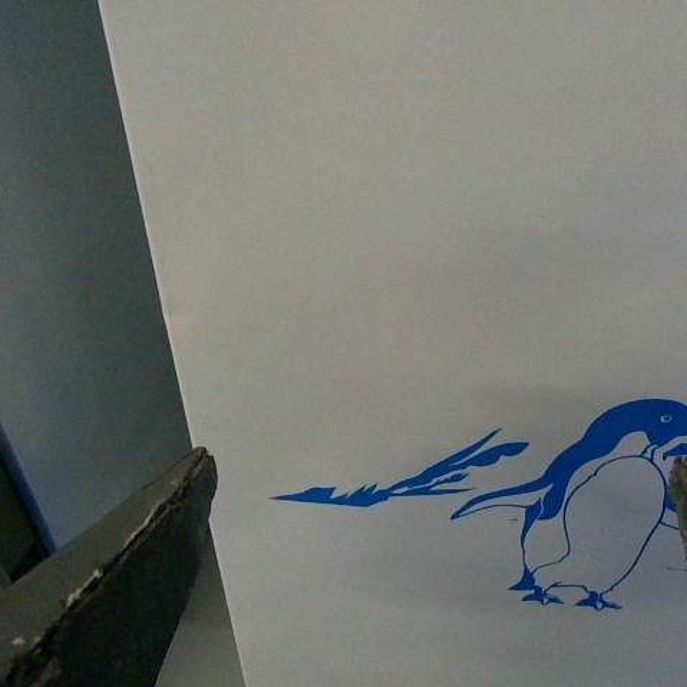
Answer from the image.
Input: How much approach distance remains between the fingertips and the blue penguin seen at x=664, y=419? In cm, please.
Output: about 9.9 cm
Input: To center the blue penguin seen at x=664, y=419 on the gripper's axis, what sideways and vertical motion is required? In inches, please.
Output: 3.8 in to the right, 2.5 in down
